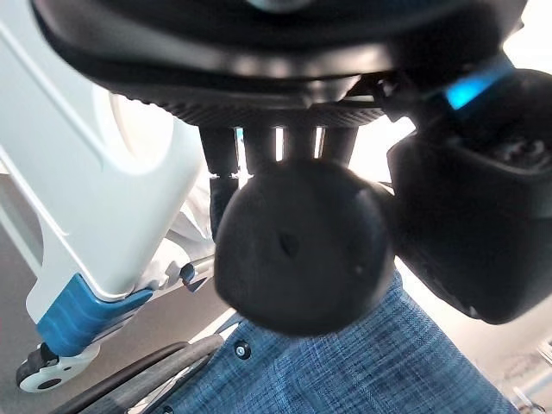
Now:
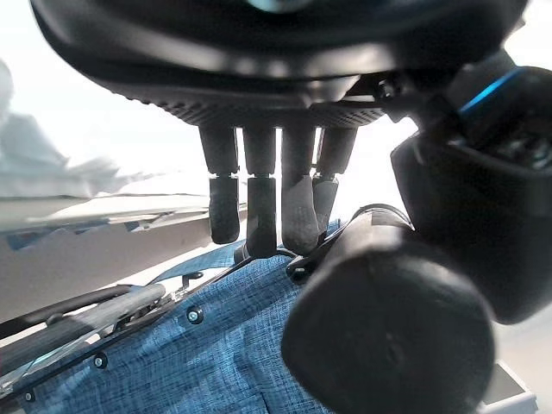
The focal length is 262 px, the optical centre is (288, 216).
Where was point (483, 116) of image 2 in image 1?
on the gripper
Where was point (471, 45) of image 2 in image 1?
on the gripper
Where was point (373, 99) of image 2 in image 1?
on the gripper
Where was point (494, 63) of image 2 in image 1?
on the gripper
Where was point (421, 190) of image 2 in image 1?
on the gripper
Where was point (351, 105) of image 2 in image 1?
on the gripper
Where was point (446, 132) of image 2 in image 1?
on the gripper
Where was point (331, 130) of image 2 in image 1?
on the gripper
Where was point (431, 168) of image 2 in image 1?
on the gripper
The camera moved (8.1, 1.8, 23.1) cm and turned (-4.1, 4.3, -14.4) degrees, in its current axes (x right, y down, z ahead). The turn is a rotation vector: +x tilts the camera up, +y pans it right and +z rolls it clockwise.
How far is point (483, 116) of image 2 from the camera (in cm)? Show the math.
Match in image 1: it moves with the camera, so can't triangulate
Depth by eye ≈ 5.6 cm
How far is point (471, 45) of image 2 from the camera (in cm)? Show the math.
Match in image 1: it moves with the camera, so can't triangulate
Depth by eye ≈ 5.1 cm
